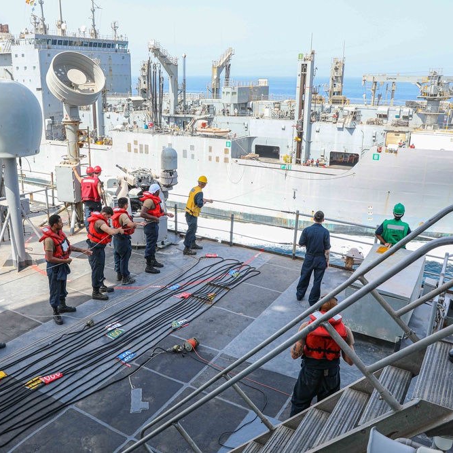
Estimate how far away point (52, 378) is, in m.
5.08
